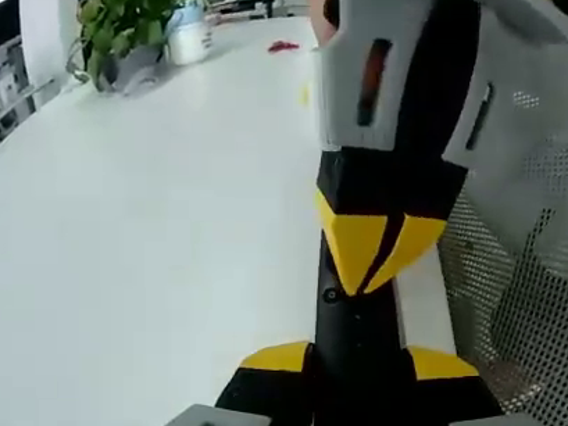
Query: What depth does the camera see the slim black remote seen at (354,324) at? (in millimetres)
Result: About 119mm from the camera.
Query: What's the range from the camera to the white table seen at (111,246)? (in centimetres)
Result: Estimated at 20.0cm.
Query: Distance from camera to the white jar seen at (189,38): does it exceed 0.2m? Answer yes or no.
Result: yes
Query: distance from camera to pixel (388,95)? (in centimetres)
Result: 7.6cm.
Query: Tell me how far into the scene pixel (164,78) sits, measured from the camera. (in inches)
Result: Looks like 21.4in.
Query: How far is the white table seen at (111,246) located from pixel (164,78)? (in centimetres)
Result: Estimated: 47.6cm.
